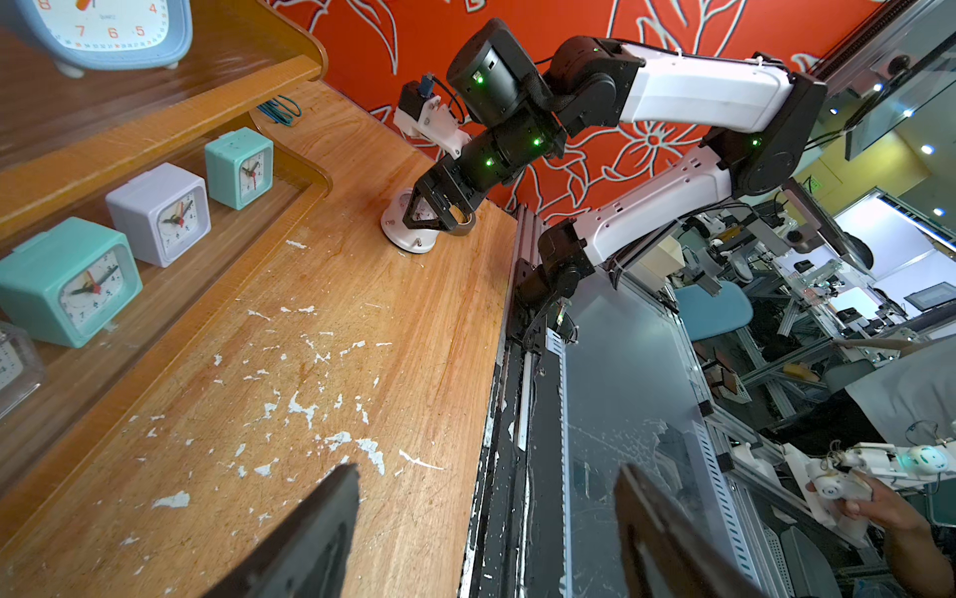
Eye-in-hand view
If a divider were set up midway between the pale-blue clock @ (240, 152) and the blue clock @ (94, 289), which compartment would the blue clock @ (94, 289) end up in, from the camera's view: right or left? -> Left.
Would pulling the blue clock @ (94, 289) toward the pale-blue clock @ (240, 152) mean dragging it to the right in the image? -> Yes.
